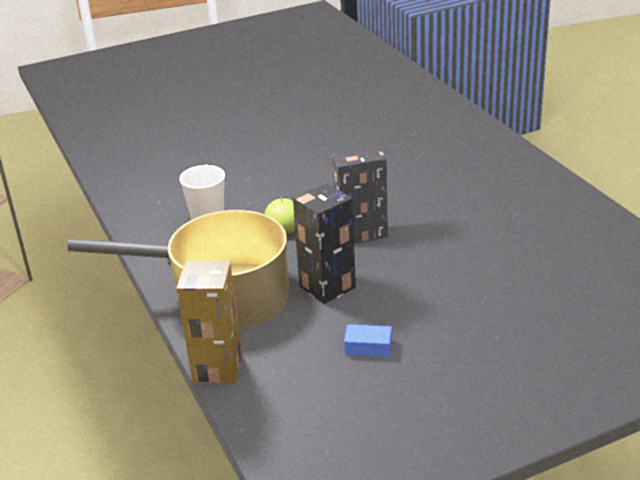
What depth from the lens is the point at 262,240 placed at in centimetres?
178.1

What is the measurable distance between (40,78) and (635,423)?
5.842 ft

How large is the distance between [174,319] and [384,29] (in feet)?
5.967

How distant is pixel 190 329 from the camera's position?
4.925 feet

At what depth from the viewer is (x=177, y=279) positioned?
1665 millimetres

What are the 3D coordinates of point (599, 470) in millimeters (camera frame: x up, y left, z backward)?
(-507, -615, -2186)

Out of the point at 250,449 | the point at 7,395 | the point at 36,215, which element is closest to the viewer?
the point at 250,449

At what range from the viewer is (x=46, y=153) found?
3570mm

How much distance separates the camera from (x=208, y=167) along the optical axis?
1910 mm

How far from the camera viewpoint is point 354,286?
174.4 centimetres

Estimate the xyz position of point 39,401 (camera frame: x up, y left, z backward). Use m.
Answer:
(-0.401, 0.697, -2.470)

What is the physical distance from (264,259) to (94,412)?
861mm

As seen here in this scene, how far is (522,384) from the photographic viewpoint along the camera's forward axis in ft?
4.989

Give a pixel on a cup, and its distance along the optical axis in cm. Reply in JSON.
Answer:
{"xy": [203, 190], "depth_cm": 184.8}

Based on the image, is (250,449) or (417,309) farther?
(417,309)

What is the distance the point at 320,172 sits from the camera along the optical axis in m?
2.097

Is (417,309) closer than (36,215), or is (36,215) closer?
(417,309)

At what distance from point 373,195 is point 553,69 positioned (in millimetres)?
2349
